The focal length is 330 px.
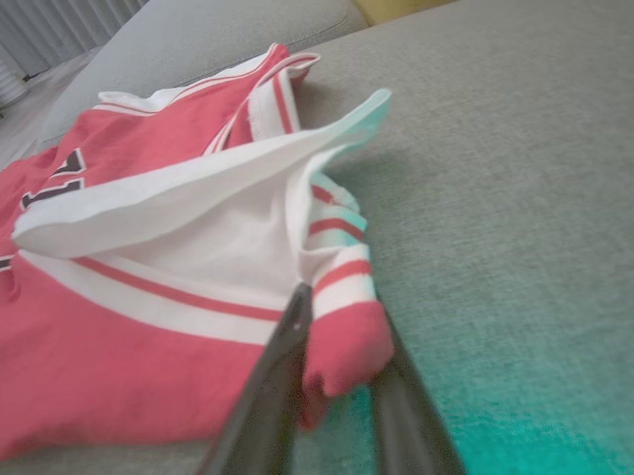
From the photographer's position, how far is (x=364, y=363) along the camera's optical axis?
0.064 metres

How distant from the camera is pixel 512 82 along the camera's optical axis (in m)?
0.153

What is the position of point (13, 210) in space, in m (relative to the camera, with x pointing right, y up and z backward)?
(-0.182, 0.016, -0.199)

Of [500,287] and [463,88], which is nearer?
[500,287]

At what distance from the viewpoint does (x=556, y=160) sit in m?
0.115

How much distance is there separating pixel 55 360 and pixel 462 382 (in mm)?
123

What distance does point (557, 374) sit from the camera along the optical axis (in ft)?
0.245

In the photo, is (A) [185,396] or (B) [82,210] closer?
(A) [185,396]

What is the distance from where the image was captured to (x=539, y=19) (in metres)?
0.195

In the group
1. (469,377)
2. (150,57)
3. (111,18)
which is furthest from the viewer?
(111,18)

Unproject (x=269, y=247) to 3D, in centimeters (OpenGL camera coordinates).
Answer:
(-1.5, -0.3, -10.5)

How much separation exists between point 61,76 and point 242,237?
3622mm

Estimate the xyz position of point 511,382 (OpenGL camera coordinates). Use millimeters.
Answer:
(49, -36, -76)

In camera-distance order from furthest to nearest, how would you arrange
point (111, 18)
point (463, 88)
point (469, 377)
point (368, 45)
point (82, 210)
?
point (111, 18) > point (368, 45) > point (463, 88) > point (82, 210) > point (469, 377)

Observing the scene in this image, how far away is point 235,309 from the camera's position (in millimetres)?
100

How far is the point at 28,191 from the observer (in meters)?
0.202

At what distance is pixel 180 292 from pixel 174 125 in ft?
0.451

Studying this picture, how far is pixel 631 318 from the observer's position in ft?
0.253

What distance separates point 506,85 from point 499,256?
10.0 cm

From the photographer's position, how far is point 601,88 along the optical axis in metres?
0.134

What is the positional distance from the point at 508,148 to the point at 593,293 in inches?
2.54

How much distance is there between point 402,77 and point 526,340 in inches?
6.07
